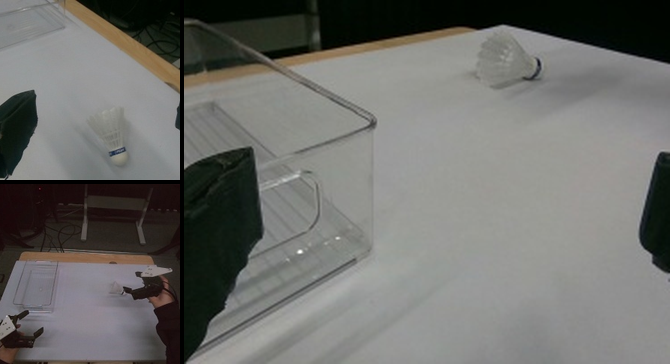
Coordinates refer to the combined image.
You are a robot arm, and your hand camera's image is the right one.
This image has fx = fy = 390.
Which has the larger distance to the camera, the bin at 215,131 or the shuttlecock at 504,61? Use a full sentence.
In terms of distance to the camera, between the bin at 215,131 and the shuttlecock at 504,61 the larger belongs to the shuttlecock.
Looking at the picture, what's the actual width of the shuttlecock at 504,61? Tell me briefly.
The shuttlecock at 504,61 is approximately 2.4 in in width.
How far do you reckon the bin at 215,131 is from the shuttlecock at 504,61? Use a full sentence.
The actual distance between the bin at 215,131 and the shuttlecock at 504,61 is close to 12.1 in.
